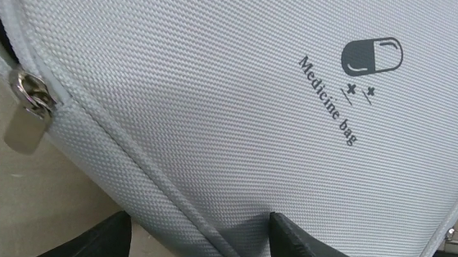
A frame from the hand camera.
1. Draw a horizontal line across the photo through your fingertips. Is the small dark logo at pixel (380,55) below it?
No.
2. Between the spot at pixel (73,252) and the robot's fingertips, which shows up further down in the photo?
The spot at pixel (73,252).
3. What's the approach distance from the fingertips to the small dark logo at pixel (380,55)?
Around 61 millimetres.
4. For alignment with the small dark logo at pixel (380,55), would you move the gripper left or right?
Right.
